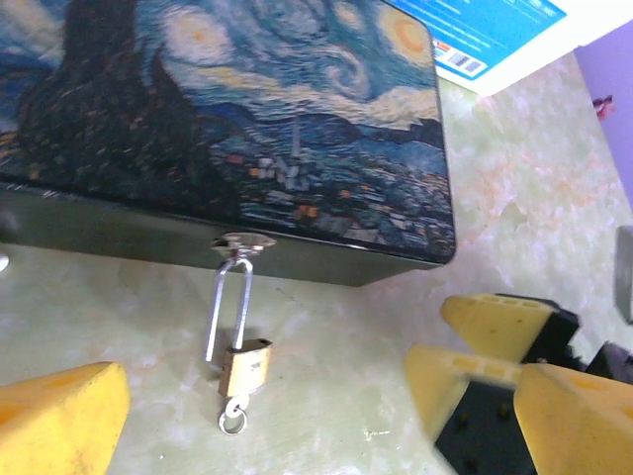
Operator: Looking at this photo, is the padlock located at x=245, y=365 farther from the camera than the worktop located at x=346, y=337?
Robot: no
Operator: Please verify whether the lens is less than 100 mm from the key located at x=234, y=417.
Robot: no
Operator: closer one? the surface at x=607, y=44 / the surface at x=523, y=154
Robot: surface at x=523, y=154
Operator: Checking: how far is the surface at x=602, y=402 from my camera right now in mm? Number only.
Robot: 70
